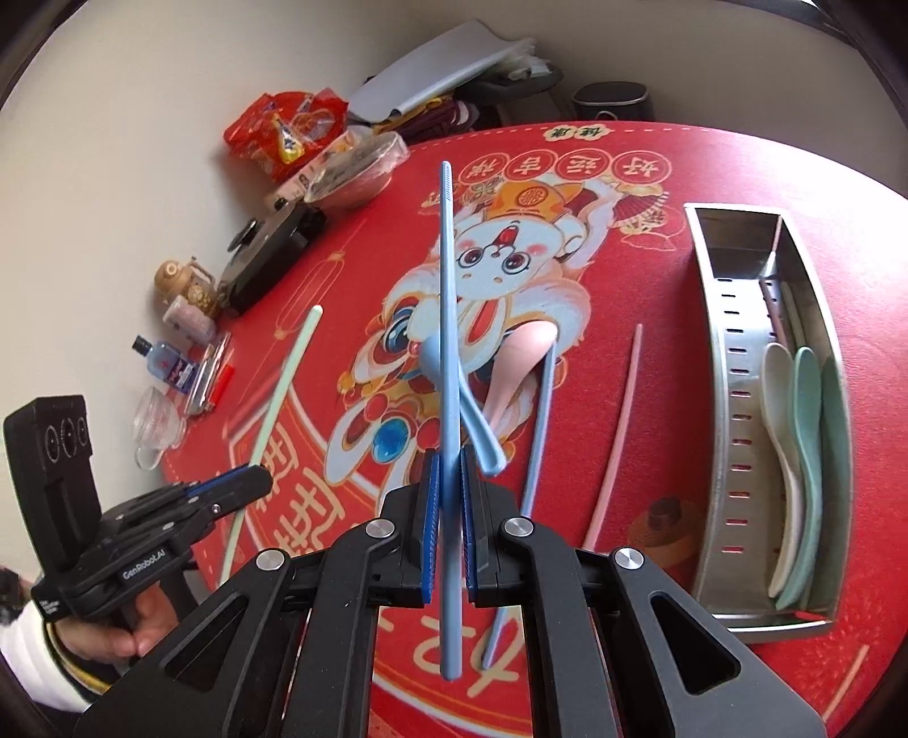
The overall length of the pink spoon works out to 8 centimeters.
Looking through the camera, the pink chopstick near column 597, row 521 is about 17 centimeters away.
In terms of distance to the camera, between the small bottle near column 168, row 365 and the blue chopstick near column 452, row 600 the larger belongs to the small bottle.
